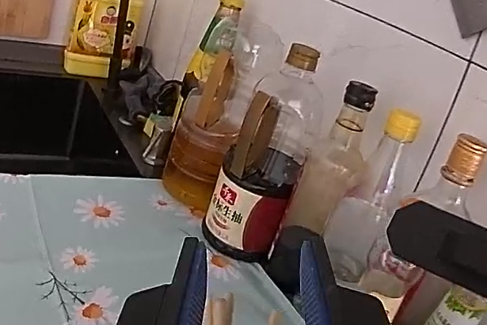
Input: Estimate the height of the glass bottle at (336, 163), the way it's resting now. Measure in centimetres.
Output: The glass bottle at (336, 163) stands 24.3 centimeters high.
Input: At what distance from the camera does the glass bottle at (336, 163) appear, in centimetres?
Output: The depth of the glass bottle at (336, 163) is 49.6 centimeters.
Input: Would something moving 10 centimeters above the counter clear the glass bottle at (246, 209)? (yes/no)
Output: No
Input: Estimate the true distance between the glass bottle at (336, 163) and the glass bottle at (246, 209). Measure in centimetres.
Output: The Euclidean distance from the glass bottle at (336, 163) to the glass bottle at (246, 209) measures 12.3 centimeters.
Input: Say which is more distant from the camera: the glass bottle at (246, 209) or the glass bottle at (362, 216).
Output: Out of the glass bottle at (246, 209) and the glass bottle at (362, 216), the one further from the camera is the glass bottle at (246, 209).
